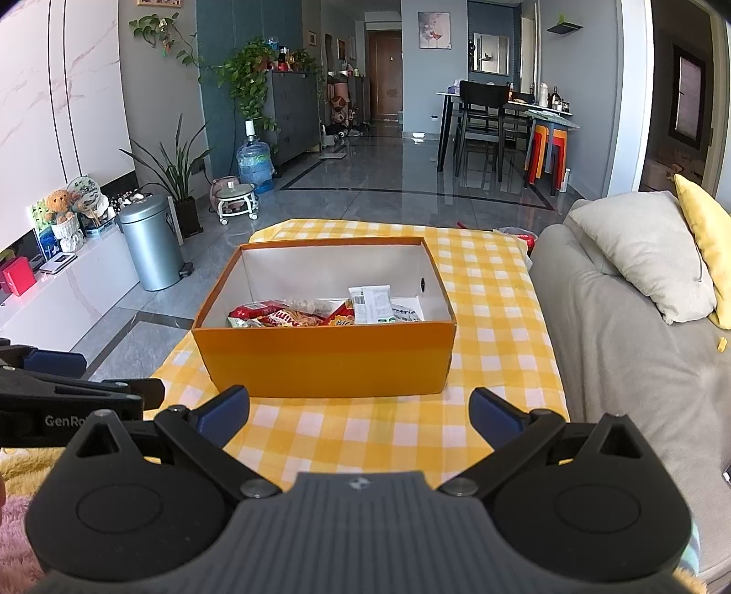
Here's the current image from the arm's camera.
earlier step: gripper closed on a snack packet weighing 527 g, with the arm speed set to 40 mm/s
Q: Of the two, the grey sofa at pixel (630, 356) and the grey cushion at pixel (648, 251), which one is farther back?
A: The grey cushion.
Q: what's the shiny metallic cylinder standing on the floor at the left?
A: a trash can
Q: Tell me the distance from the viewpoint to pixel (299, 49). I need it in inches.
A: 121.0 inches.
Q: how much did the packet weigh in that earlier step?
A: the packet weighed 527 g.
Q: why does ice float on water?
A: ice floats because it's less dense than liquid water.
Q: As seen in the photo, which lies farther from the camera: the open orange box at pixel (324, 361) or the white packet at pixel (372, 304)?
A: The white packet.
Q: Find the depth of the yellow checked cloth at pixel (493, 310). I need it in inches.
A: 21.7 inches.
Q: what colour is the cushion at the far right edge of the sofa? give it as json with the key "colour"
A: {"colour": "yellow"}
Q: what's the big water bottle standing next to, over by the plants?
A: it's standing on the floor next to the dark cabinet.
